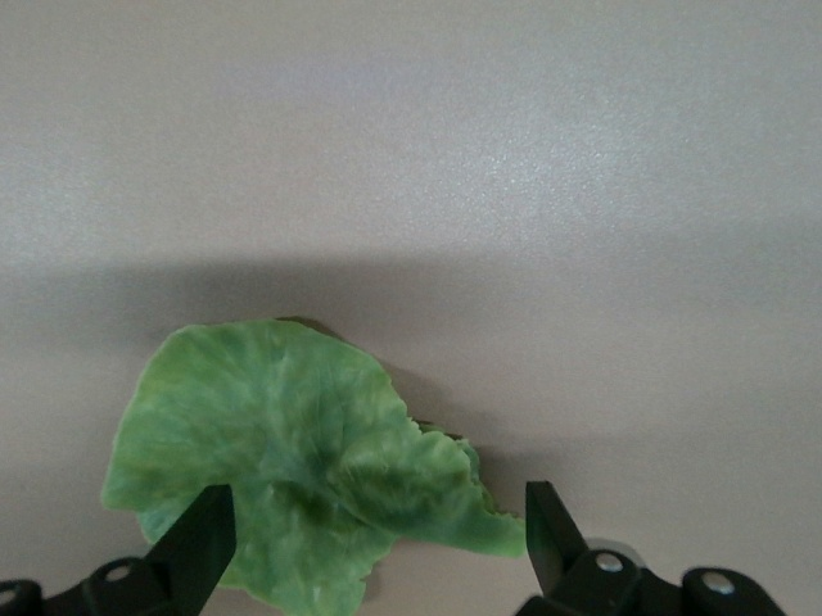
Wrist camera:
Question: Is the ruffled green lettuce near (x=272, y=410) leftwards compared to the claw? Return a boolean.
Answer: true

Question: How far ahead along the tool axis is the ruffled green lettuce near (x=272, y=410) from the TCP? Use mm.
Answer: roughly 14 millimetres

